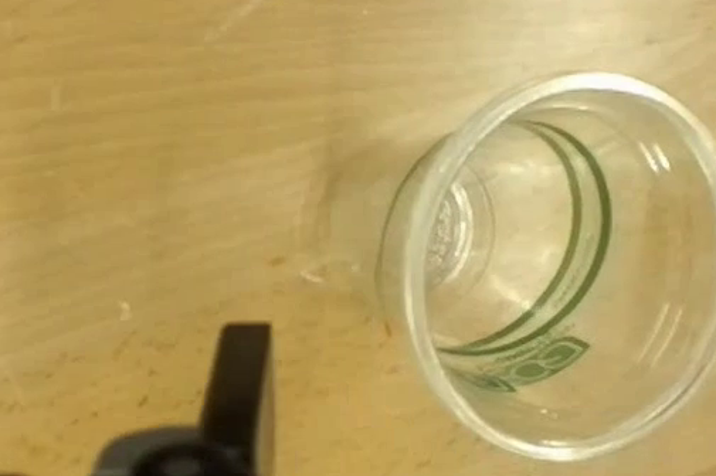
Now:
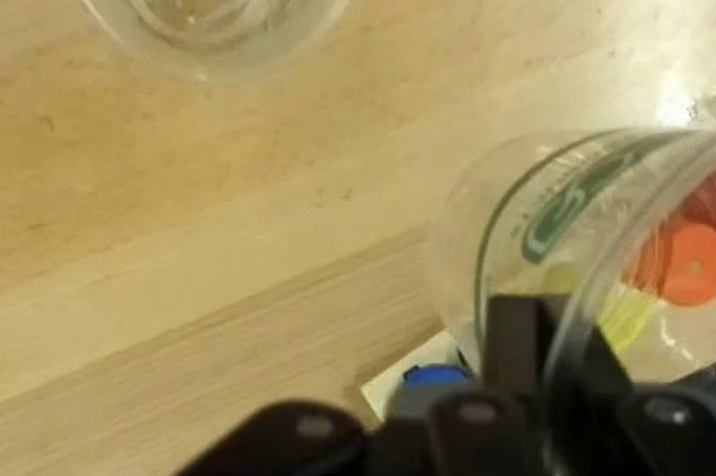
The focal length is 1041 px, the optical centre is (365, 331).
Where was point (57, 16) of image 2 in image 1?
[236, 274]
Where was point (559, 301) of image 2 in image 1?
moved
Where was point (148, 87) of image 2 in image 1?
[330, 364]
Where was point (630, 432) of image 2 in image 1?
on the gripper
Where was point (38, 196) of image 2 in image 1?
out of view
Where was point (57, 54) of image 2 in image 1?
[230, 320]
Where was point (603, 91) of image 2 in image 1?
out of view
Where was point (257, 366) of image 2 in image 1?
out of view
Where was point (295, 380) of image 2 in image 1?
out of view
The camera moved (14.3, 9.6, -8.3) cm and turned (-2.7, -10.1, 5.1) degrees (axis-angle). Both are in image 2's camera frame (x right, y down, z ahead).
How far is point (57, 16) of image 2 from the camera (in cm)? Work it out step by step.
Match in image 1: (236, 274)
Lens distortion: small
With the camera's turn undone = (236, 274) rotated by (2.7, 10.1, -5.1) degrees = (413, 229)
Parallax in x = 413 - 57 = 356 px
Pixels from centre = 413 - 365 = 48 px
Depth = (focal length * move right - pixels from centre * move ahead) / parallax = (1041 * 14.3 - 48 * (-8.3)) / 356 = (14886.3 - (-398.4)) / 356 = 15284.7 / 356 = 42.9 cm
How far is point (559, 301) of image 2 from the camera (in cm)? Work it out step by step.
Match in image 1: it moved, so can't triangulate
Depth ~ 16.0 cm
